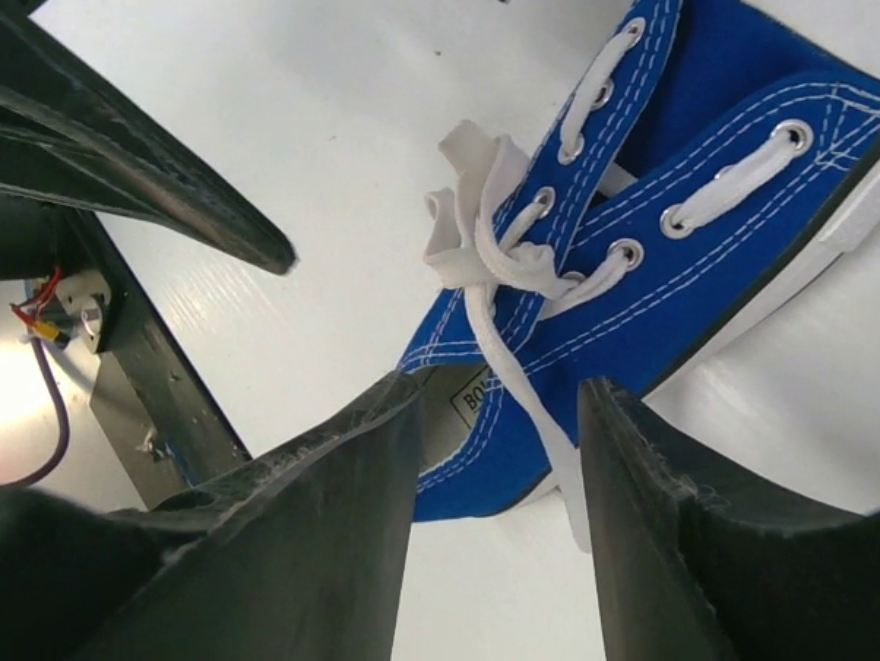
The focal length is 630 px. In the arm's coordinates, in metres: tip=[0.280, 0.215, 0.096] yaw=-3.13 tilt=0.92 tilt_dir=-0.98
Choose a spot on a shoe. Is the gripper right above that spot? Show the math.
Shoe: pixel (766, 101)
Where the gripper would land: (580, 356)
Offset right in the image ≈ 0.045 m
Offset up in the image ≈ 0.067 m
Image right, in the arm's axes = (cos(yaw), sin(yaw)) = (cos(-3.13), sin(-3.13)) = (-1.000, -0.012)
Image up, in the arm's axes = (-sin(yaw), cos(yaw)) = (0.012, -1.000)
Move = offset right * image right + offset up * image up = 0.045 * (-1.000, -0.012) + 0.067 * (0.012, -1.000) = (-0.044, -0.068) m
New position = tip + move = (0.280, 0.215) + (-0.044, -0.068) = (0.236, 0.147) m
Length of the move = sqrt((-0.044)^2 + (-0.068)^2) = 0.081 m
Lined up (within 0.02 m)? 0.081 >= 0.02, so no
